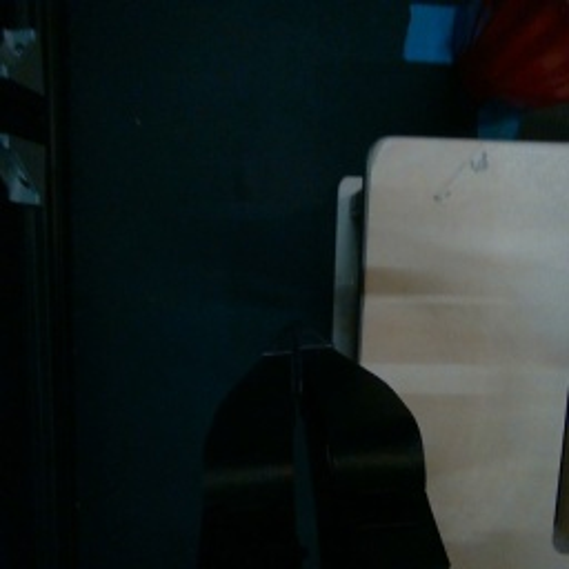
[INFO] further back: pixel (x=394, y=58) or pixel (x=481, y=292): pixel (x=394, y=58)
[INFO] depth of pixel (x=378, y=363) (millimetres): 121
[INFO] Distance (pixel (x=521, y=521), pixel (x=365, y=103)) (millimetres): 174
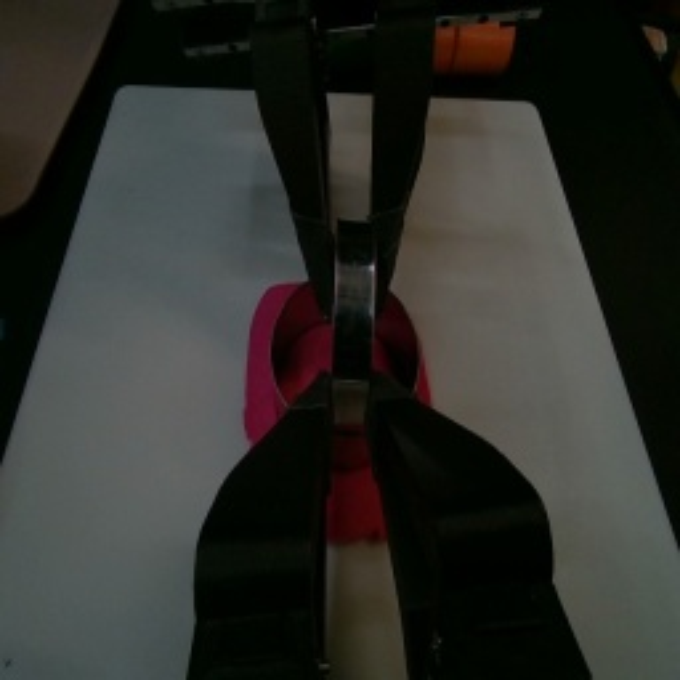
[INFO] further back: pixel (x=1, y=463) or pixel (x=484, y=628): pixel (x=1, y=463)
[INFO] depth of pixel (x=436, y=513) (millimetres): 75
[INFO] Distance (pixel (x=484, y=628), pixel (x=436, y=513)) (millimetres): 15
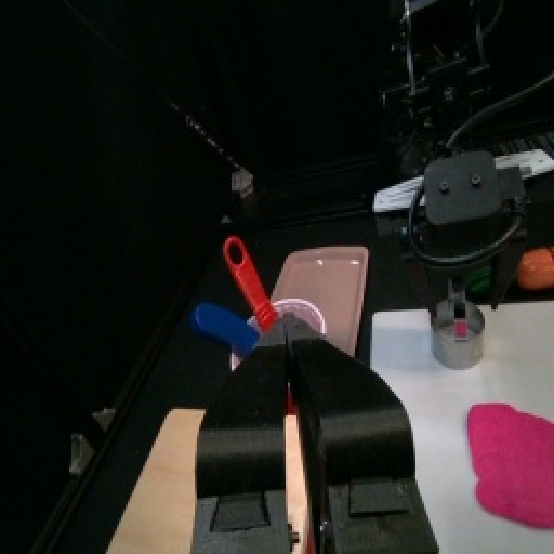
[INFO] further back: pixel (x=362, y=282) or pixel (x=394, y=429): pixel (x=362, y=282)
[INFO] depth of pixel (x=462, y=518) (millimetres): 285
[INFO] Distance (pixel (x=223, y=466), pixel (x=455, y=293)) (millimetres): 339
